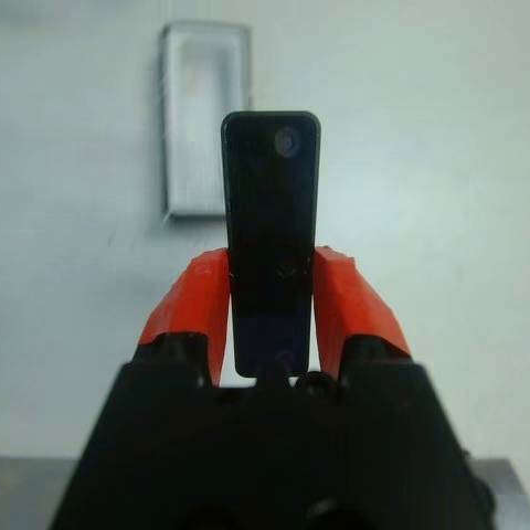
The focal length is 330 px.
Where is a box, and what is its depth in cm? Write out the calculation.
Location: (203, 123)
Edge pixels: (205, 21), (205, 216)
Size in the image = 216 - 21 = 195 px
True size: about 11.0 cm
Depth = focal length * true size / size in the image = 330 * 11.0 / 195 = 18.6 cm
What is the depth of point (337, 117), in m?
0.212
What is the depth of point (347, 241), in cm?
20.9
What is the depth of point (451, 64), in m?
0.228
